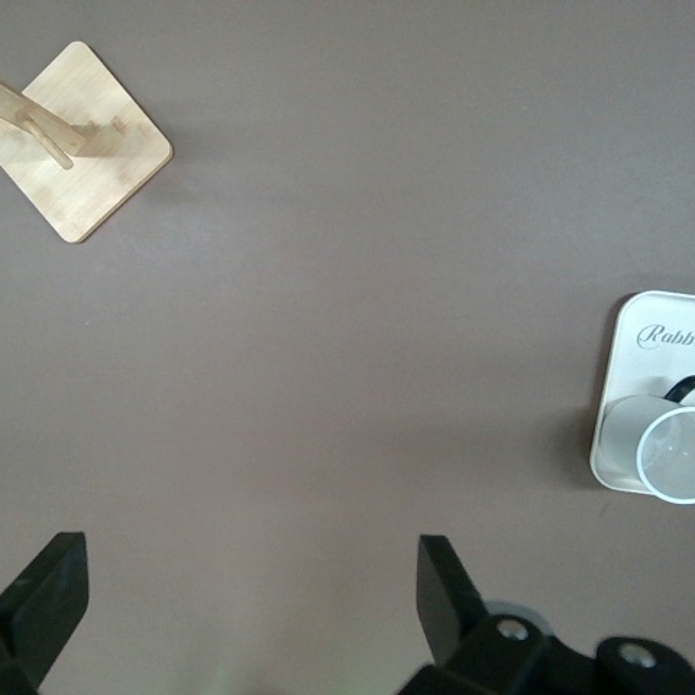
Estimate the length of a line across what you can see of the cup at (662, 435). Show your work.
Real size ≈ 10.9 cm
Opposite edges: (651, 396), (682, 503)
Size in the image = √((682 - 651)² + (503 - 396)²) = 111 px
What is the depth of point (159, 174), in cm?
62.5
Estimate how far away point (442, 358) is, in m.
0.63
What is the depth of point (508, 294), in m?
0.61
